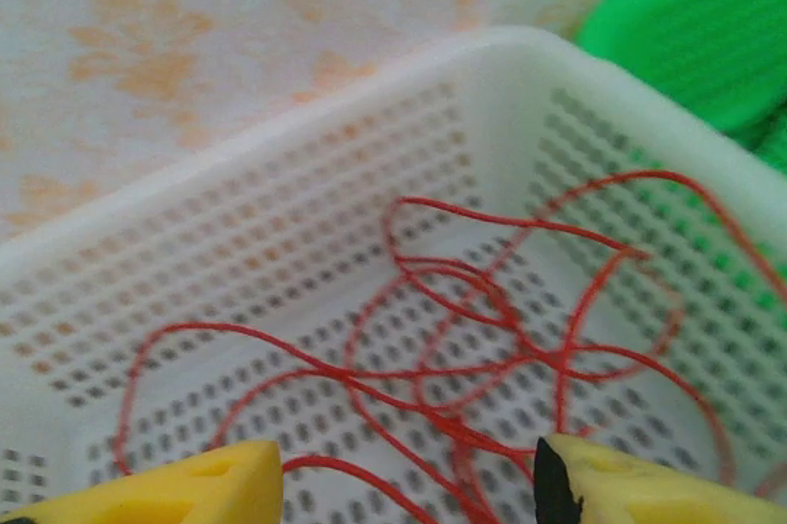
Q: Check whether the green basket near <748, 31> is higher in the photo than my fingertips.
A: yes
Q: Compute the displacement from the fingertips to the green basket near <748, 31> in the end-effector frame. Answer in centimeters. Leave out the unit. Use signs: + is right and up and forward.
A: (19.9, 4.6, 28.4)
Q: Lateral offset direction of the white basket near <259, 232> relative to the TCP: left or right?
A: left
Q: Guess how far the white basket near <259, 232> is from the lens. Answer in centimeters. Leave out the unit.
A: 29.6
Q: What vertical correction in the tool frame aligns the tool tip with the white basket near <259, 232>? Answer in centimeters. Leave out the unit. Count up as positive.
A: -4.7
